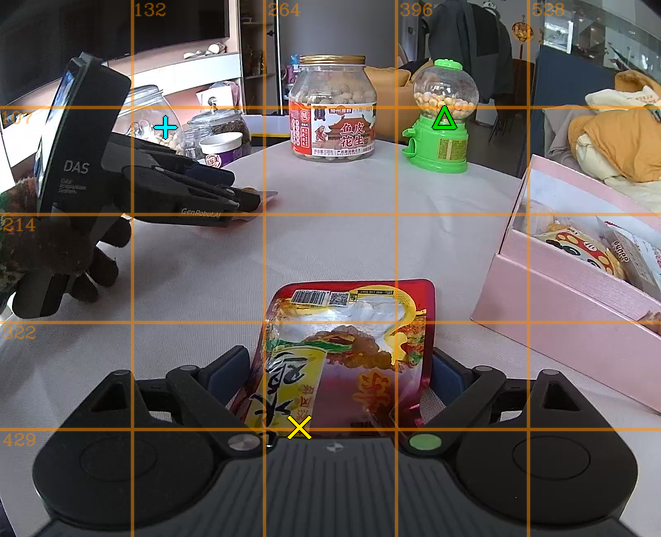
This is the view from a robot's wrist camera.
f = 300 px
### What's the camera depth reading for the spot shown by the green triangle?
33.4 cm

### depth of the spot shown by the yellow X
10.5 cm

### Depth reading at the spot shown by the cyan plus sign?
54.0 cm

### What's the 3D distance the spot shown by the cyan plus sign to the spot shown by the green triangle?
55.9 cm

